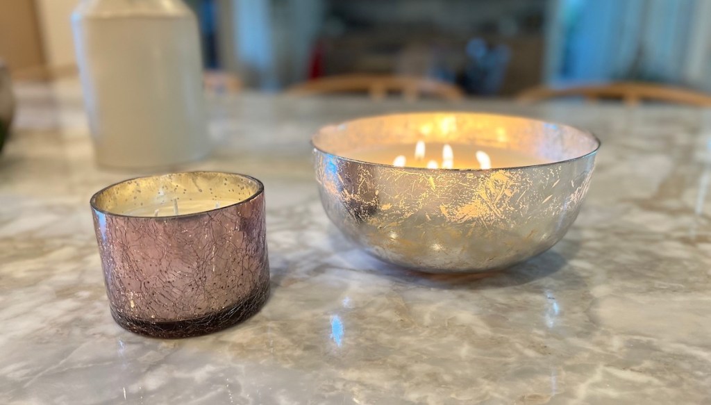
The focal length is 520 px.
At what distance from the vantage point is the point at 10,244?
0.46m

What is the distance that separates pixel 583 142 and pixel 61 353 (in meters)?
0.38

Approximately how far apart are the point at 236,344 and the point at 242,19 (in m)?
3.91

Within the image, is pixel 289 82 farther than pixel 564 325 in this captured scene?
Yes

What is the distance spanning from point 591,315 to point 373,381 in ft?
0.50

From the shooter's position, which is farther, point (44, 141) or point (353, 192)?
point (44, 141)

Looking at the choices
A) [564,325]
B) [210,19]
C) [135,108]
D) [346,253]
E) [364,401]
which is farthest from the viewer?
[210,19]

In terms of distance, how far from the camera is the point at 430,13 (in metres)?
4.25

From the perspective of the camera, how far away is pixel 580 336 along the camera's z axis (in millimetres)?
312

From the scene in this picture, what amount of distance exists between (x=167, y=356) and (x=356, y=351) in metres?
0.11

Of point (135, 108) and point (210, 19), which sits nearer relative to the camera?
point (135, 108)

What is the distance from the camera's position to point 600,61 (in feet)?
12.7

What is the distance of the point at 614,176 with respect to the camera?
64 centimetres

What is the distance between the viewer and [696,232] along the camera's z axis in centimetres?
47

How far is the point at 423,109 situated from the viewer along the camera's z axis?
1.08 m

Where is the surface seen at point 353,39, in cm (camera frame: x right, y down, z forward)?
(-1, -130, 419)

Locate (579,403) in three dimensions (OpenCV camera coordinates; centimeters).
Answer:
(11, 10, 26)

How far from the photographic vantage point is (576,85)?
4.25ft

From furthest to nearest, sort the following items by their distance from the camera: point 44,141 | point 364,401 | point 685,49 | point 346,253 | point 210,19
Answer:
point 210,19
point 685,49
point 44,141
point 346,253
point 364,401

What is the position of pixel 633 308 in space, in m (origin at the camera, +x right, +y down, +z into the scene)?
(0.18, 0.07, 0.34)

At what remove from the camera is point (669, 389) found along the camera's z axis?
0.27 meters

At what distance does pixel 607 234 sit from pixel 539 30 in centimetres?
400

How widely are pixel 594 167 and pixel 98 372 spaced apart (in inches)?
12.9
